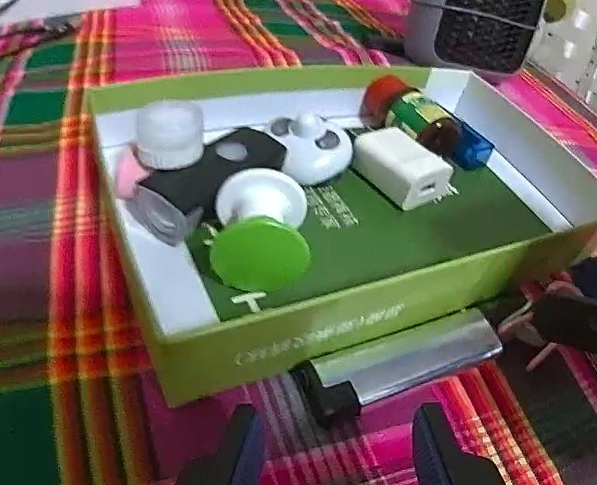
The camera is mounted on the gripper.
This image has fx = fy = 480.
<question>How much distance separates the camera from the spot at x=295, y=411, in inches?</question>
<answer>5.7 in</answer>
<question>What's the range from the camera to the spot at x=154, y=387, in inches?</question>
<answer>5.5 in</answer>
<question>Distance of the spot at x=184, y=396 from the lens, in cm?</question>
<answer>13.6 cm</answer>
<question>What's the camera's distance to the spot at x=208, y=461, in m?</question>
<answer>0.090 m</answer>
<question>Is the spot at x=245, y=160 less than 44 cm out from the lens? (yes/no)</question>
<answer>yes</answer>
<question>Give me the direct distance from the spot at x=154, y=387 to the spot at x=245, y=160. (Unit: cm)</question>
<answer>9.7 cm</answer>
